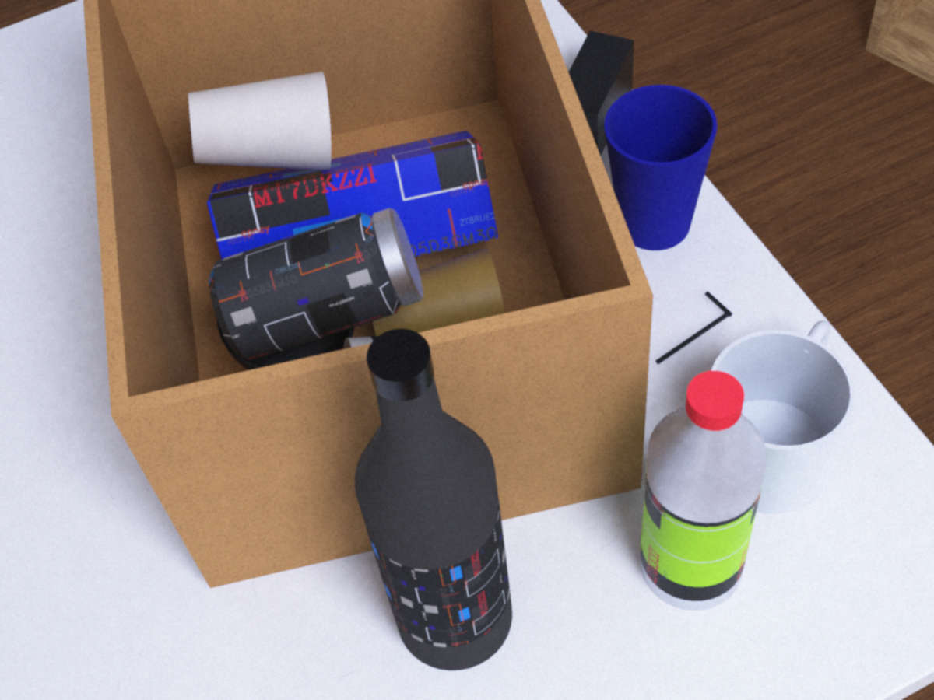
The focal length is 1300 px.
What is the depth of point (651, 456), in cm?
73.9
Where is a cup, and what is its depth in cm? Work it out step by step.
Location: (264, 124)
Endpoints: (192, 132), (329, 120)
Size in pixels = sqrt((329 - 192)^2 + (132 - 120)^2) = 138 px
Real size ≈ 9.6 cm
Distance = focal length * real size / size in pixels = 1300 * 9.6 / 138 = 90.4 cm
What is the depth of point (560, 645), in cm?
83.3
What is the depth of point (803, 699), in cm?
80.1
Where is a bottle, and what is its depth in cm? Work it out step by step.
Location: (701, 495)
Endpoints: (645, 485), (759, 495)
Size in pixels = sqrt((759 - 645)^2 + (495 - 485)^2) = 114 px
Real size ≈ 6.5 cm
Distance = focal length * real size / size in pixels = 1300 * 6.5 / 114 = 74.1 cm
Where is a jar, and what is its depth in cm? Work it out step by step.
Location: (314, 284)
Endpoints: (217, 316), (412, 252)
Size in pixels = sqrt((412 - 217)^2 + (316 - 252)^2) = 205 px
Real size ≈ 13.0 cm
Distance = focal length * real size / size in pixels = 1300 * 13.0 / 205 = 82.4 cm
